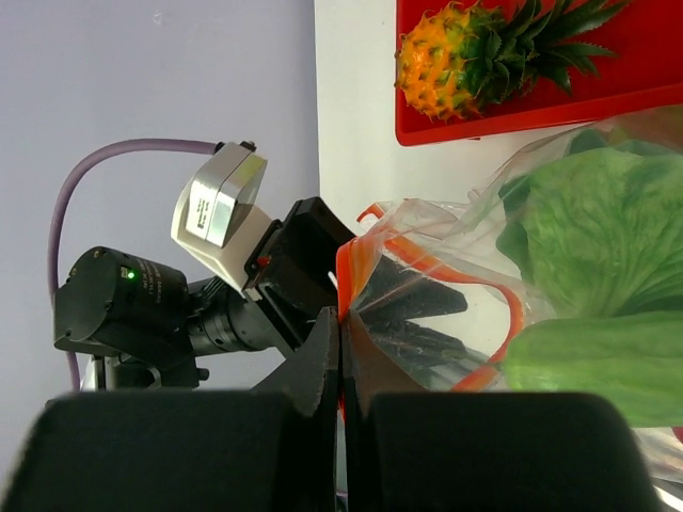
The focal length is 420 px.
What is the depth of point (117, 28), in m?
0.69
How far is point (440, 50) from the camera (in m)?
0.35
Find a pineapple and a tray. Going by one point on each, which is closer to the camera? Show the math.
Pineapple: at (467, 58), depth ≈ 33.9 cm
Tray: at (644, 79), depth ≈ 28.7 cm
Depths: 28.7 < 33.9
Closer to the camera: tray
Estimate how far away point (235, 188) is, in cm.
20.5
